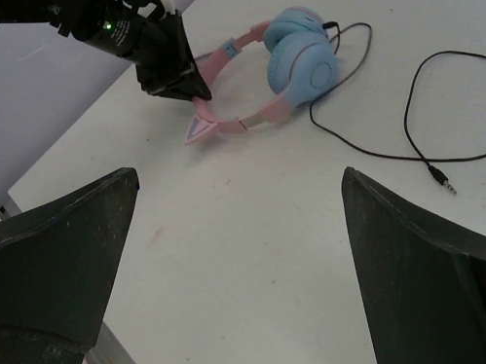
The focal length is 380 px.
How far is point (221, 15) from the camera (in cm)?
77.3
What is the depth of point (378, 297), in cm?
11.1
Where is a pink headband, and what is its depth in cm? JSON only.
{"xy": [205, 124], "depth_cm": 49.4}
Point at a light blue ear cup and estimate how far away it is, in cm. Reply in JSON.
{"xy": [294, 19], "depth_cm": 47.4}
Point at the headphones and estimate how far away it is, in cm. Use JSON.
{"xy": [303, 68], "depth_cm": 43.7}
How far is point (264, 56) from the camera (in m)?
0.603
